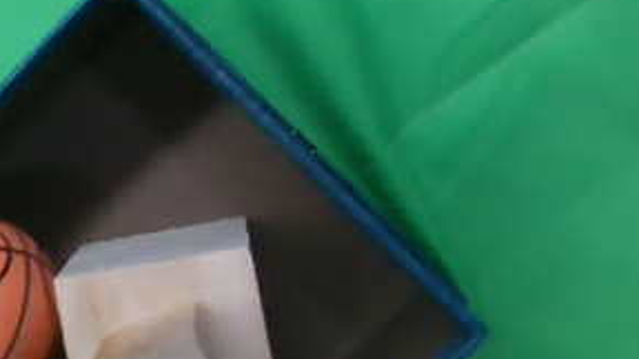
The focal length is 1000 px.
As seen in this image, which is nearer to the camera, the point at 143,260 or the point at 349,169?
the point at 143,260

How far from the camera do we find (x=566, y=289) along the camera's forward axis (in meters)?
0.367

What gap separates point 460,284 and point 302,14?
0.356ft

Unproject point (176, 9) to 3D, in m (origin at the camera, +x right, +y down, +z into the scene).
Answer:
(-0.049, -0.059, 0.343)

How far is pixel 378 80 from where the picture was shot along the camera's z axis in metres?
0.352

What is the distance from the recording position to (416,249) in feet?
1.119

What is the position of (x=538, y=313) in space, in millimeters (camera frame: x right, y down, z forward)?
(75, 46, 367)

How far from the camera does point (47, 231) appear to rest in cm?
34.2

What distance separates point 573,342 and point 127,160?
167mm

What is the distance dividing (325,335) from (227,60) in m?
0.101

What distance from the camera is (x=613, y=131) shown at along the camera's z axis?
36.4cm

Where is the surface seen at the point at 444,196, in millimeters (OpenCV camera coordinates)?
(43, 5, 360)

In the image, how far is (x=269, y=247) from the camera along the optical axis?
1.152 ft

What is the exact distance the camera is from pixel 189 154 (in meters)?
0.345

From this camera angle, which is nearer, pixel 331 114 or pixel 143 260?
pixel 143 260

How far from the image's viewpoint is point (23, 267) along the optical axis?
0.296m

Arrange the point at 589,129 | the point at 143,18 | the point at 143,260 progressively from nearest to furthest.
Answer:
the point at 143,260, the point at 143,18, the point at 589,129

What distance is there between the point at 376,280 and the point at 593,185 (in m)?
0.082

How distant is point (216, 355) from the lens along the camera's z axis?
289 millimetres

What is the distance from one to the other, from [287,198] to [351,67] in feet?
0.166

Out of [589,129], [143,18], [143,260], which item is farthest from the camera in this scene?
[589,129]

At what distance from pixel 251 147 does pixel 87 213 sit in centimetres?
6.2
